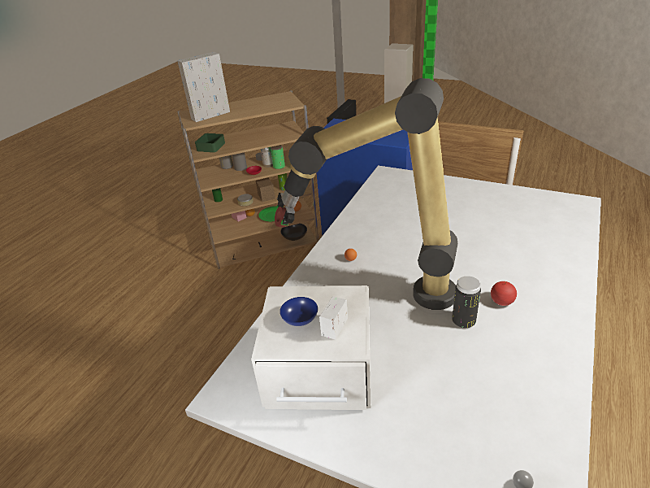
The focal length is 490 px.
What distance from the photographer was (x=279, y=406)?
1191 millimetres

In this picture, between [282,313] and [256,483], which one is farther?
[256,483]

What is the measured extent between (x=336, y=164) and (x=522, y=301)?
125.7 cm

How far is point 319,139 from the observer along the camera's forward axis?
1.304m

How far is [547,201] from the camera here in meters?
1.883

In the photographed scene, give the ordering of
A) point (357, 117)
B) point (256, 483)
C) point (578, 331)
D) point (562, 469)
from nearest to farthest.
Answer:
point (562, 469) → point (357, 117) → point (578, 331) → point (256, 483)

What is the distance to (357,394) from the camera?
114.6cm

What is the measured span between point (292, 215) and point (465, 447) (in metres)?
0.761

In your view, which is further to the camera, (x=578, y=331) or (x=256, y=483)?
(x=256, y=483)

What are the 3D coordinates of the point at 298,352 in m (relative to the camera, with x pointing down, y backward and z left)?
(0.247, -1.120, 0.060)

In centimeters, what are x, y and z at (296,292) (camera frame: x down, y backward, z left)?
(12.7, -128.9, 7.3)

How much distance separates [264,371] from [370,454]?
29.9 cm

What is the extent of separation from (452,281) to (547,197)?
653mm

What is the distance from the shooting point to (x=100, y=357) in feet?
7.801

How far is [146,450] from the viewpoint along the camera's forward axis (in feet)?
6.420

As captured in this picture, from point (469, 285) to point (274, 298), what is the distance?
520 millimetres

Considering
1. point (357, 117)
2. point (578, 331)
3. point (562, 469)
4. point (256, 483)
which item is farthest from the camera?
point (256, 483)

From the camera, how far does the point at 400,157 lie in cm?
227.0

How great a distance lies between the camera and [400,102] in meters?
1.127

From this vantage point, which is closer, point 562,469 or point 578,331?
point 562,469

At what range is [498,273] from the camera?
1561 mm

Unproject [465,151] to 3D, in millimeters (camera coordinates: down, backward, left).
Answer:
(-429, -2286, -652)

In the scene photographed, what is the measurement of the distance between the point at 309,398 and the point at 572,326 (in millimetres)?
769
